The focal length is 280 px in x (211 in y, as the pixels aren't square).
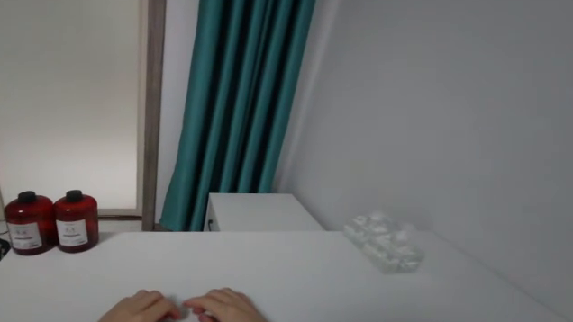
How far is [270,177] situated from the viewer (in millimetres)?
1433

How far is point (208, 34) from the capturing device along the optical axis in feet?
3.081

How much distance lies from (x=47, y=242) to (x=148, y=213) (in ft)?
3.771

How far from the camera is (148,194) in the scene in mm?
1402

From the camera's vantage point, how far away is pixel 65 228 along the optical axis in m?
0.425

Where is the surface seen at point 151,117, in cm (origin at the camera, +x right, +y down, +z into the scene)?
(-60.6, -26.2, 116.7)

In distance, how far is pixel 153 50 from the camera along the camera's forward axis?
39.36 inches

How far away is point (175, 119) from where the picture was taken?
1.347m

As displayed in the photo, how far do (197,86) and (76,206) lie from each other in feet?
2.615

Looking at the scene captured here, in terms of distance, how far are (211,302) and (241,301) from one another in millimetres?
40

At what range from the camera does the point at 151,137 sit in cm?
122.7

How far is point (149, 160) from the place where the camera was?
130.4 centimetres

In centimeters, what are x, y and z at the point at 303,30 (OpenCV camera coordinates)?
(6.0, -63.5, 104.8)

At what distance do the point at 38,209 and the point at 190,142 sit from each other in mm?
807

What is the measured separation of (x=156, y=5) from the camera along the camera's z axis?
90.9 centimetres

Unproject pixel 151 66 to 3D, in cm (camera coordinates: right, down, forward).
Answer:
(-55.0, -52.5, 104.5)

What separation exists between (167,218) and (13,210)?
1112mm
